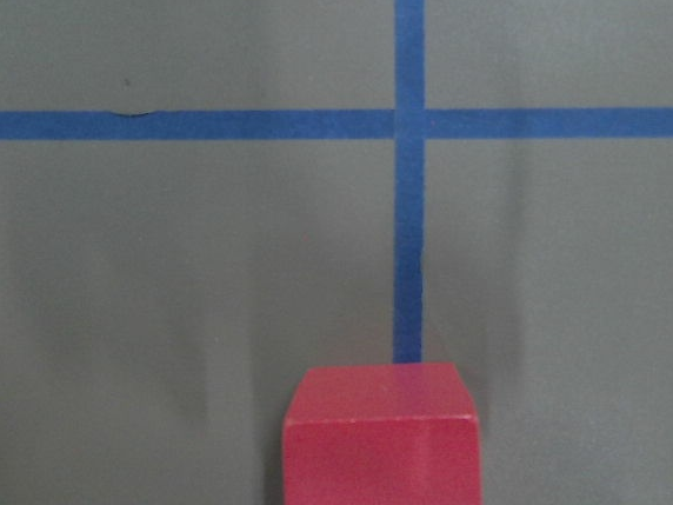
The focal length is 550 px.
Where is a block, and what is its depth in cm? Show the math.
Position in the image: (377, 434)
Opposite edges: (284, 433), (479, 433)
Size in the image = 479 - 284 = 195 px
Physical size ~ 4.9 cm
Depth = focal length * physical size / size in the image = 550 * 4.9 / 195 = 13.8 cm
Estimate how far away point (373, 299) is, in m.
0.187
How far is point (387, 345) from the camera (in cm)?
18.7
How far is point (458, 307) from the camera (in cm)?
18.6
